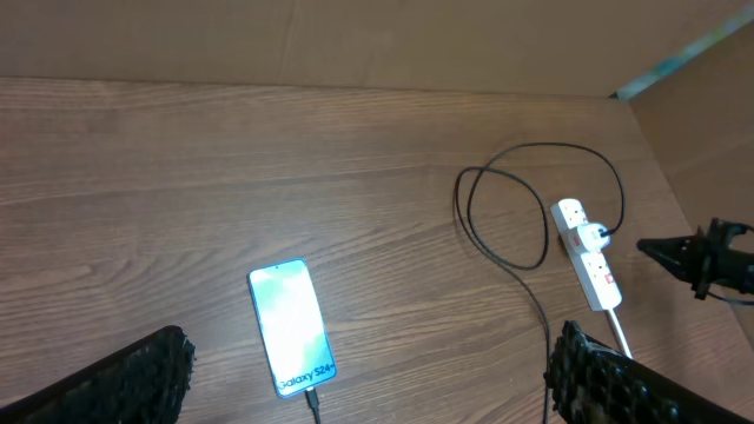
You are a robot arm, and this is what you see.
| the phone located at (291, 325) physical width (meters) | 0.076 |
